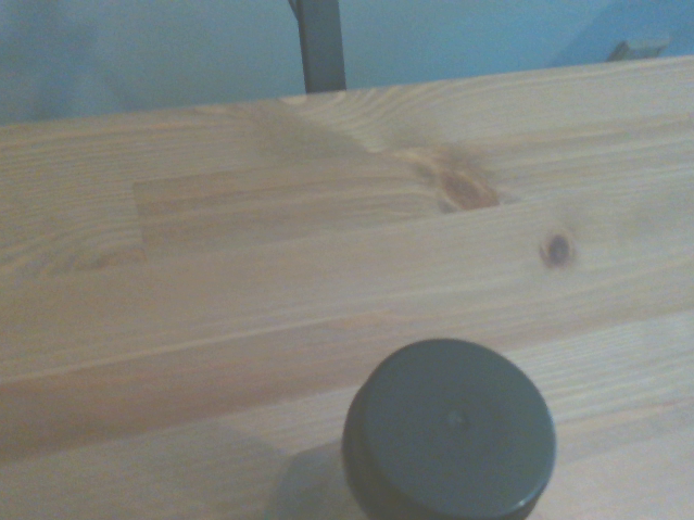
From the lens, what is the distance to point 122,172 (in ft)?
1.148

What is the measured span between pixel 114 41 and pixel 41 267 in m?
0.581

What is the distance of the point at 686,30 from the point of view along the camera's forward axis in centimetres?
111.5

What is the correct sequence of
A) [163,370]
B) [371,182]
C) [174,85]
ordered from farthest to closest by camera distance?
[174,85]
[371,182]
[163,370]

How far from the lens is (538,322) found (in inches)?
14.16

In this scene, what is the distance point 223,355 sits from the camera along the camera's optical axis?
0.322 m

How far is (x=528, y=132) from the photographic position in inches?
16.09

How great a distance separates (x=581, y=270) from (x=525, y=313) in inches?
1.81

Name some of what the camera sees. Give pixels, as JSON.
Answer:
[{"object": "round cap", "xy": [451, 432]}]

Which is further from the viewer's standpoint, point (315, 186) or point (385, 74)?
point (385, 74)

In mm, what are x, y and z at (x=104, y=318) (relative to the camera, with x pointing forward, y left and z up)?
(319, 117, -28)

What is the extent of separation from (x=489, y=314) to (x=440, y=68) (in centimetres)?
74.1

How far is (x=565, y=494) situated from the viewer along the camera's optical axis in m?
0.326

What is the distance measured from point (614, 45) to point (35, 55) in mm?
871

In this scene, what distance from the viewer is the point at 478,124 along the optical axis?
1.327 feet

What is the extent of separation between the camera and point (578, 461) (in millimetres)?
334

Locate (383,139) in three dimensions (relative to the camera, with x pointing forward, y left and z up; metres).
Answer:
(0.388, -0.022, 0.071)

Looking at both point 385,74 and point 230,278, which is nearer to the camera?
point 230,278
